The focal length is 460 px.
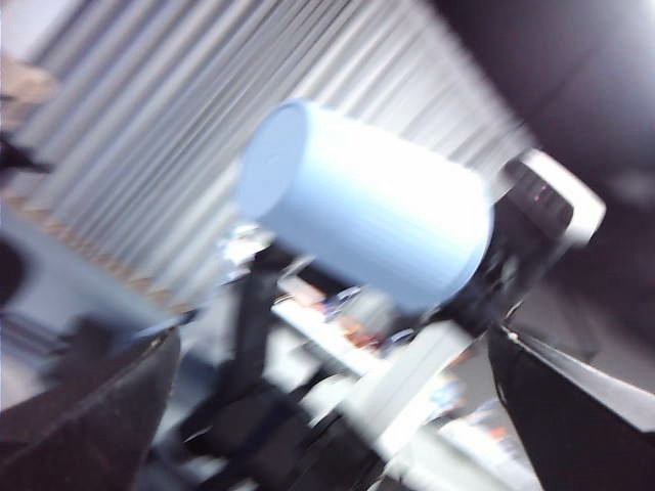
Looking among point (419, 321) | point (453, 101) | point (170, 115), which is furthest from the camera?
point (453, 101)

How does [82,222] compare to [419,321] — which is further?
[82,222]

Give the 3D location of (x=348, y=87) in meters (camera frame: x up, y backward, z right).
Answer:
(0.896, -2.622, 0.075)

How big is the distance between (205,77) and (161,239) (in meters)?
1.000

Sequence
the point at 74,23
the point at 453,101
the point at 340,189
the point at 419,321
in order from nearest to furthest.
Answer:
the point at 340,189 → the point at 419,321 → the point at 74,23 → the point at 453,101

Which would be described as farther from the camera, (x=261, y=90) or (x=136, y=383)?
(x=261, y=90)

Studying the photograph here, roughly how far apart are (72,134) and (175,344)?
2664 millimetres

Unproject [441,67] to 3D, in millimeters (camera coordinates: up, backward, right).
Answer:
(1043, -2709, 618)

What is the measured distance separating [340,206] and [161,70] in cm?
245.2

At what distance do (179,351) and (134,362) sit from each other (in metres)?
0.025

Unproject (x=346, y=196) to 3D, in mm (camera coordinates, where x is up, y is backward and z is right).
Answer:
(22, -210, 5)

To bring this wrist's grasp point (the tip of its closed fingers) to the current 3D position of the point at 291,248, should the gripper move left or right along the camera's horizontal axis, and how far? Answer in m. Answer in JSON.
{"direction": "left", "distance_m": 0.023}

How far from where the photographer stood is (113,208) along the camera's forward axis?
8.685ft

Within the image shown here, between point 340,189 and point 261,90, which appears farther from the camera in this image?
point 261,90

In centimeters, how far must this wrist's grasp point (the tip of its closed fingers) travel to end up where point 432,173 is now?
12.1

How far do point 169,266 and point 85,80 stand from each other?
114.1cm

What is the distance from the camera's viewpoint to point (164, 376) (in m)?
0.120

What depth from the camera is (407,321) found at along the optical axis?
1.008 ft

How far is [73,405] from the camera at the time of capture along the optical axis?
3.44 inches

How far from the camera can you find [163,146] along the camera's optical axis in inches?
100.47

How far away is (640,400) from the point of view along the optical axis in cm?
8.7

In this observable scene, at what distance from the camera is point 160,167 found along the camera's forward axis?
261.3cm

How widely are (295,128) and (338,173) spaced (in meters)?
0.033

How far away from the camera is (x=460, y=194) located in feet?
0.740

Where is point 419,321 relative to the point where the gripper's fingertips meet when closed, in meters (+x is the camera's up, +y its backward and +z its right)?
(-0.023, -0.172, 0.055)

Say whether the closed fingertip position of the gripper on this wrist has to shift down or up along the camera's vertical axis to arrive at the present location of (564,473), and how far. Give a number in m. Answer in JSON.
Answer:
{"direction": "down", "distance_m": 0.022}

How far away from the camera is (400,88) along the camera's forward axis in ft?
8.821
